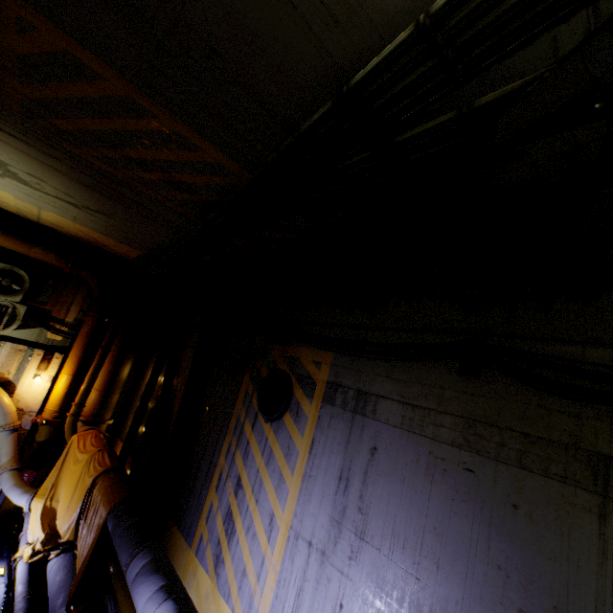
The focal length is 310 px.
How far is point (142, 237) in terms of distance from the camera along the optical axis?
22.4 feet

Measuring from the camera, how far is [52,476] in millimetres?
7035

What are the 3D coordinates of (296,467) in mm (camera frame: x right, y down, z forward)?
(-138, 2209, 4195)

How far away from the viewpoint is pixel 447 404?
3121 mm

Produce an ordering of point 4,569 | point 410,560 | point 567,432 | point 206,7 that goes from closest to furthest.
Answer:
point 206,7, point 567,432, point 410,560, point 4,569

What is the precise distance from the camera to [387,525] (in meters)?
3.12

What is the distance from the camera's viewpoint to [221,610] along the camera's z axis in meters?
4.23

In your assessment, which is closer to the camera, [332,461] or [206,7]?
[206,7]

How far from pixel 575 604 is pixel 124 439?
33.7ft

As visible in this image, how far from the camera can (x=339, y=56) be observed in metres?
2.01

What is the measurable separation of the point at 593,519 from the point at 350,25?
366 cm

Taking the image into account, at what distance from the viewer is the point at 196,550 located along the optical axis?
5.04 meters

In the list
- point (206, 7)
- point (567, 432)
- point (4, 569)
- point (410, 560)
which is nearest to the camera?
point (206, 7)

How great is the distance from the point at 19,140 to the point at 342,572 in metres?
6.74

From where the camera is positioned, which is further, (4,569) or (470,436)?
(4,569)

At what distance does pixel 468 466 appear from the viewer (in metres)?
2.80

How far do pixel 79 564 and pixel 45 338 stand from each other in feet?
19.1

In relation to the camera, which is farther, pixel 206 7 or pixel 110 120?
pixel 110 120

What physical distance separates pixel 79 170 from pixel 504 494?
6.51m

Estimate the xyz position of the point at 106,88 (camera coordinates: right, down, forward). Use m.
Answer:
(-1.85, -2.02, 2.84)

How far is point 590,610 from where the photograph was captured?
2.04 meters

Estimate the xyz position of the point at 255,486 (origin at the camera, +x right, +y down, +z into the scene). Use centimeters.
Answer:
(-77, 271, 462)

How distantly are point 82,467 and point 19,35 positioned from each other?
7366 mm
